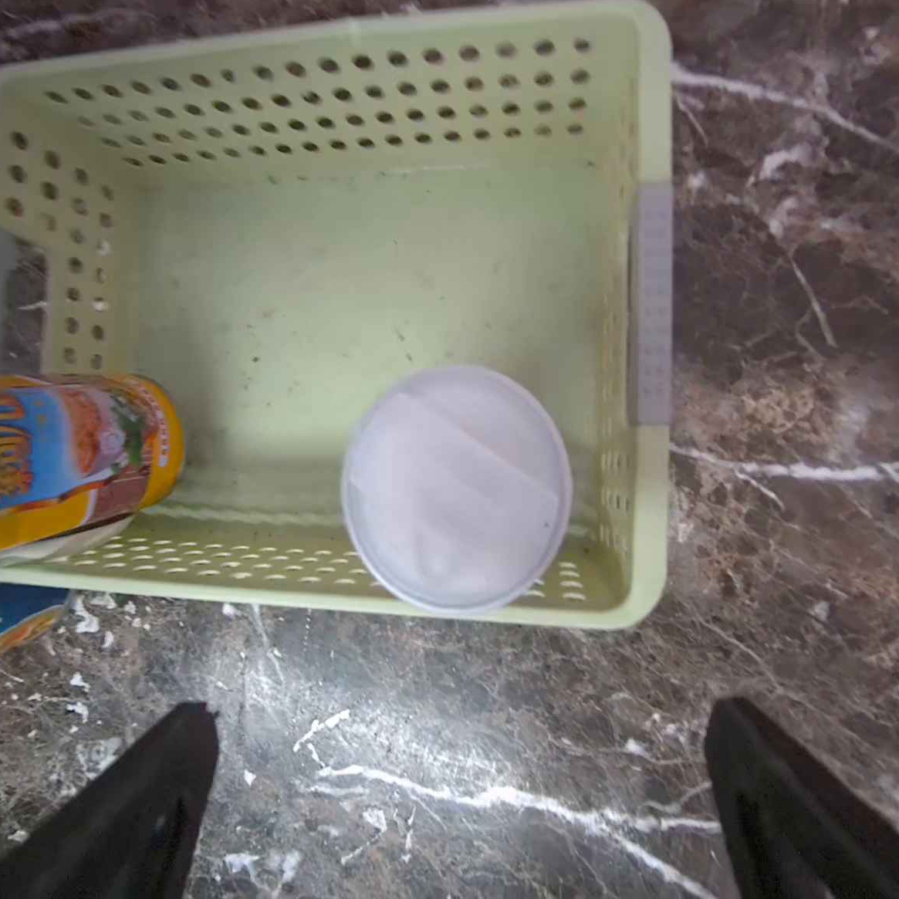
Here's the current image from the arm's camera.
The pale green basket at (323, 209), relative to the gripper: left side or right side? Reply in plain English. Relative to the gripper, the pale green basket at (323, 209) is on the left.
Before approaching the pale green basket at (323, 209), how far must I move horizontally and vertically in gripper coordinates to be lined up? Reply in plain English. In the gripper's frame, pointing the fingers straight at the pale green basket at (323, 209) calls for a shift of 7.5 cm left and 6.4 cm up.
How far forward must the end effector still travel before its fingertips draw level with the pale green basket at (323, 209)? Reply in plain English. The fingertips would draw level with the pale green basket at (323, 209) after a forward move of 24.8 cm.
